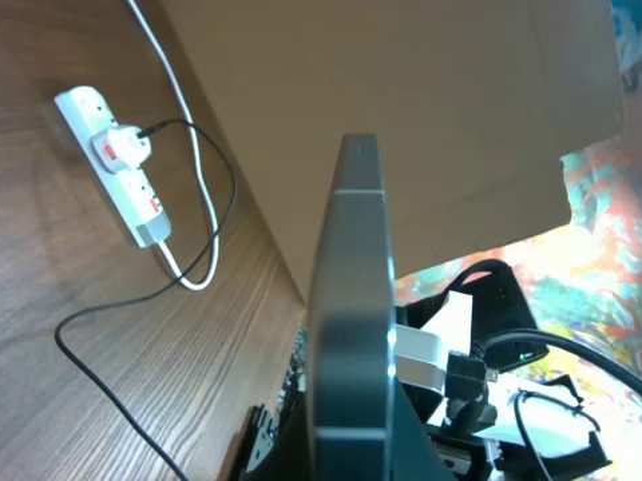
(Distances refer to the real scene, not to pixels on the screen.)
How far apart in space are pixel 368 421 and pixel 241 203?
34.71 inches

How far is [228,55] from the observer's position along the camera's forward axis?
875mm

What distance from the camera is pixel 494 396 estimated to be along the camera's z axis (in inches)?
12.99

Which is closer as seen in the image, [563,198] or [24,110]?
[24,110]

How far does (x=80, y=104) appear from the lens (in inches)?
20.67

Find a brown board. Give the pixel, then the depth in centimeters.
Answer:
(436, 120), 86.0 centimeters

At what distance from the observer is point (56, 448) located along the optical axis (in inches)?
15.52

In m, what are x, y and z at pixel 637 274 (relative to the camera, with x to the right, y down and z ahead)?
(1.760, 0.190, 2.257)

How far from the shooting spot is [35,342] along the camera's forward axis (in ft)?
1.338

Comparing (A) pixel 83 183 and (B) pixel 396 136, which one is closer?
(A) pixel 83 183

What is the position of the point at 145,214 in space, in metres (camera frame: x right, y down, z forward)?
(-0.223, -0.033, 0.572)

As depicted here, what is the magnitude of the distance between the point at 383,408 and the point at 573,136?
3.150ft

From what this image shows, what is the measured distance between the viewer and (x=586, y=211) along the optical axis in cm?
216.3

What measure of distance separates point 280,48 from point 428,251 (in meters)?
0.538

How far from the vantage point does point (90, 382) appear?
1.467 feet

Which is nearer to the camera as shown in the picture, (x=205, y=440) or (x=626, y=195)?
(x=205, y=440)

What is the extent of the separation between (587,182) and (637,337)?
107.0cm

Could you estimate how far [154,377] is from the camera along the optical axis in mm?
531
